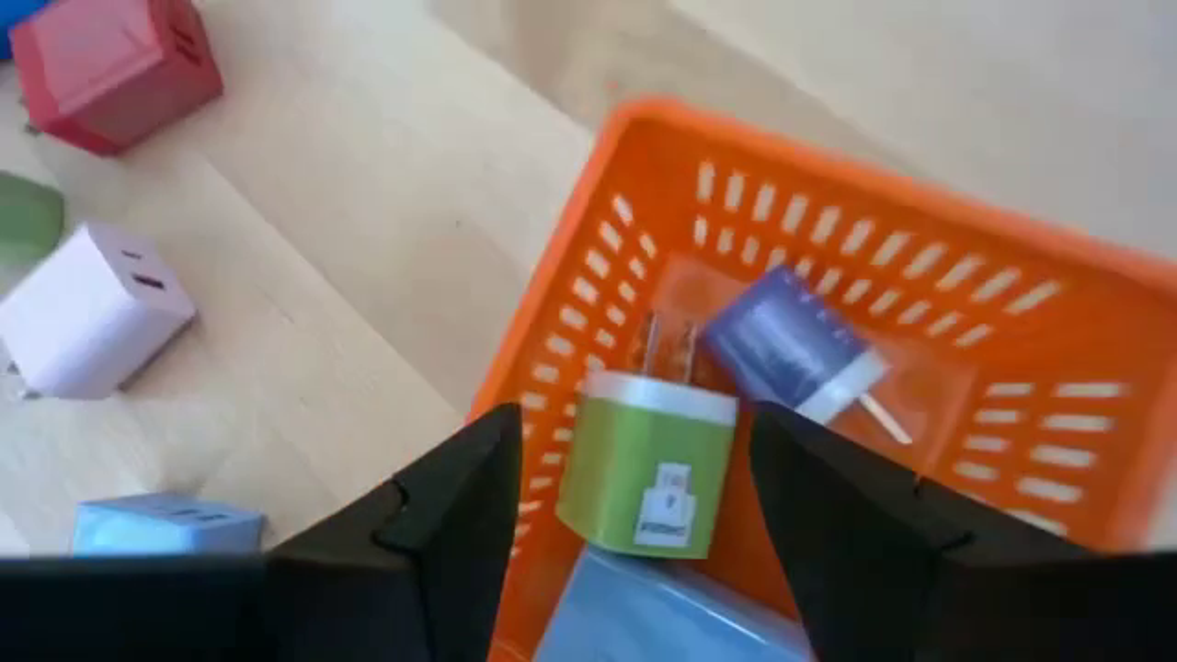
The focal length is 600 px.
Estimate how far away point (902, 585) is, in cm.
6.3
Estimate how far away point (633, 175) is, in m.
0.132
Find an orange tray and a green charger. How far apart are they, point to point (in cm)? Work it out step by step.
Orange tray: pixel (959, 313), depth ~ 13.8 cm
Green charger: pixel (648, 467), depth ~ 12.5 cm
Offset across the image ~ 8.1 cm
Depth offset = 13.8 - 12.5 = 1.3 cm
Straight-line distance = sqrt(offset across the image**2 + depth offset**2) = sqrt(8.1**2 + 1.3**2) = 8.2 cm
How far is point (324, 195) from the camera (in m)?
0.206
